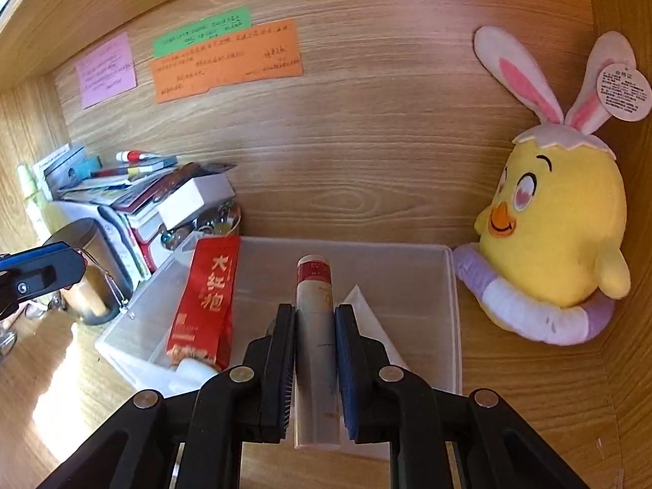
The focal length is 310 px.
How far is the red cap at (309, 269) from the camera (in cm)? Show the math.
Real span ≈ 1.4 cm
Opposite edges: (297, 269), (330, 269)
Span in the image = 330 - 297 = 33 px
Distance = focal length × real span / span in the image = 310 × 1.4 / 33 = 13.2 cm
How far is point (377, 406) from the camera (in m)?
0.070
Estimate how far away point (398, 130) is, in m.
0.301
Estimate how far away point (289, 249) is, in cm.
28.6
